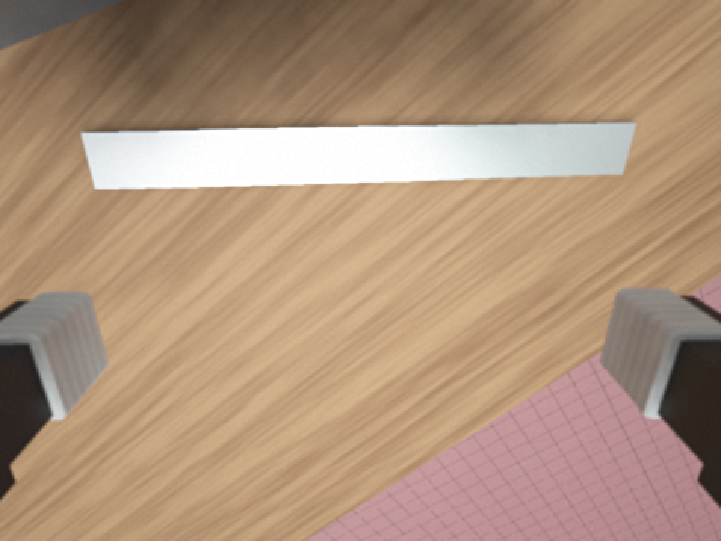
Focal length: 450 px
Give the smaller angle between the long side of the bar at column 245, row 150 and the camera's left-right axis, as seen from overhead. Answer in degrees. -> ~1 deg
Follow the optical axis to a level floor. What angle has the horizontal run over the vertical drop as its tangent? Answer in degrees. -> ~27 deg
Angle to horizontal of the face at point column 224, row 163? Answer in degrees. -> ~0 deg
